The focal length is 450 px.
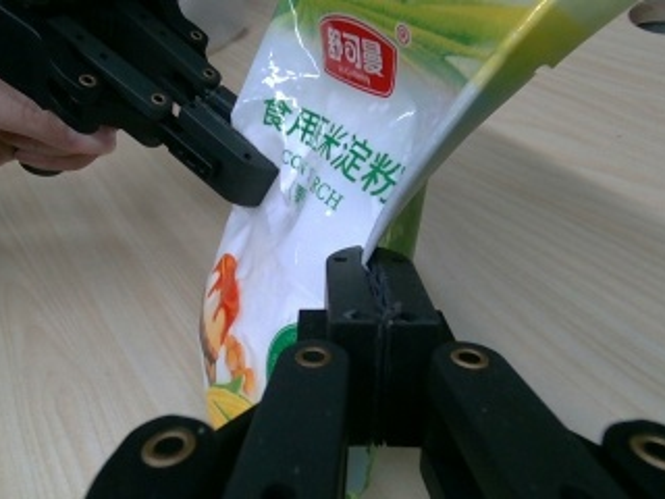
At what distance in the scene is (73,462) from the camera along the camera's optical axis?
0.657 feet

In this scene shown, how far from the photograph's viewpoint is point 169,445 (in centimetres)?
5.6

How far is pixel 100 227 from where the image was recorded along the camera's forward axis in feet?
0.944

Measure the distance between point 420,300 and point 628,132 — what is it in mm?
244

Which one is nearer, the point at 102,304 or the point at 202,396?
the point at 202,396

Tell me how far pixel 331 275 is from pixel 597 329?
0.158 metres

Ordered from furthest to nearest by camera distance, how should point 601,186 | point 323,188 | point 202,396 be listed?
point 601,186 → point 202,396 → point 323,188

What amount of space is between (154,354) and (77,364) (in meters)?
0.043

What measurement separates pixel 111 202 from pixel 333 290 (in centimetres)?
26.6

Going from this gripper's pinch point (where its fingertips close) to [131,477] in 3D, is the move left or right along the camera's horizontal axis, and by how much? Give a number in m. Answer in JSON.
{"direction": "left", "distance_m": 0.028}

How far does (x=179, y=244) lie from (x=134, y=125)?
115 mm

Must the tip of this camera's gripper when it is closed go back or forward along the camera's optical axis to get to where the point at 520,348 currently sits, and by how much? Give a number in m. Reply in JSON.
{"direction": "forward", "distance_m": 0.085}

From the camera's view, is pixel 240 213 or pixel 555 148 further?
pixel 555 148

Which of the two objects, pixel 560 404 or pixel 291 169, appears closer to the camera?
pixel 291 169

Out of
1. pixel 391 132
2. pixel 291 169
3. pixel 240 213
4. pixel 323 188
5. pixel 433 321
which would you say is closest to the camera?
pixel 433 321

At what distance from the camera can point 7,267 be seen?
28.1cm

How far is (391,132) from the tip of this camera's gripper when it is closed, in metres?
0.036

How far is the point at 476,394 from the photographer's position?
0.062 meters

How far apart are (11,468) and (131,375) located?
0.213 ft

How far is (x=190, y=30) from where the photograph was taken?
191 mm

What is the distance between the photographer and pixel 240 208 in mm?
175

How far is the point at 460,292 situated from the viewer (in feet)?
0.713

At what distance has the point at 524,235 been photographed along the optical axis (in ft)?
0.753

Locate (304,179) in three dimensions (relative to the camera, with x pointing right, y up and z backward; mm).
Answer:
(-8, 21, -134)

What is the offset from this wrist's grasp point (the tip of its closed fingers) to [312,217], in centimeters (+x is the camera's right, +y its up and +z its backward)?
(-1.1, 1.5, -1.0)

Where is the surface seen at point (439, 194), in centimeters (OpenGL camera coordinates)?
(6.0, 3.1, -25.5)

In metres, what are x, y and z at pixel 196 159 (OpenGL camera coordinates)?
(-0.050, 0.033, -0.164)
